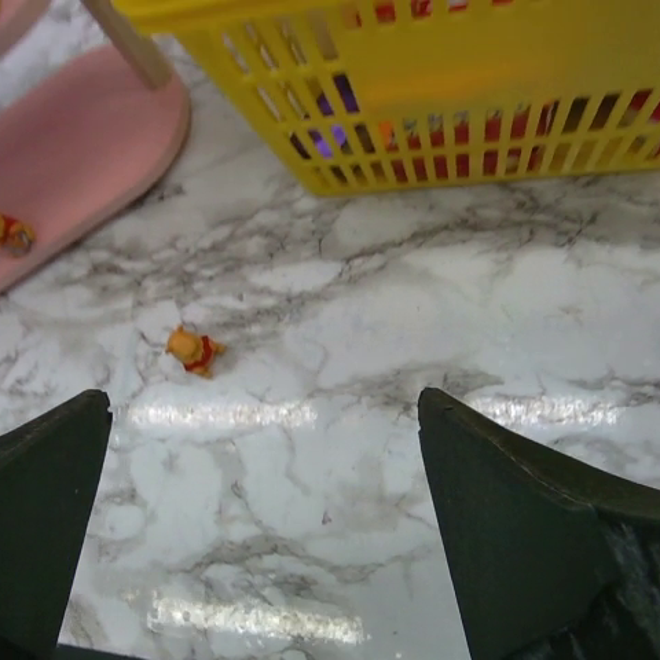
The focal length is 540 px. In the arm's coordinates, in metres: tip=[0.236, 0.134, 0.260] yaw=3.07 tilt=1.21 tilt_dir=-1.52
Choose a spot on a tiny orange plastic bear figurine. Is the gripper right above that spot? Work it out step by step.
Tiny orange plastic bear figurine: at (191, 349)
Going straight down, the gripper lands at: (384, 466)
Offset right in the image ≈ -0.127 m
Offset up in the image ≈ 0.083 m
Image right, in the arm's axes = (cos(yaw), sin(yaw)) = (cos(3.07), sin(3.07)) = (-0.997, 0.072)
Image up, in the arm's axes = (-sin(yaw), cos(yaw)) = (-0.072, -0.997)
Move = offset right · image right + offset up · image up = -0.127 · (-0.997, 0.072) + 0.083 · (-0.072, -0.997) = (0.121, -0.092) m
Target = tip + move = (0.236, 0.134) + (0.121, -0.092) = (0.357, 0.042) m
Length of the move = √(0.121² + (-0.092)²) = 0.152 m
Lined up (within 0.02 m)? 0.152 ≥ 0.02, so no
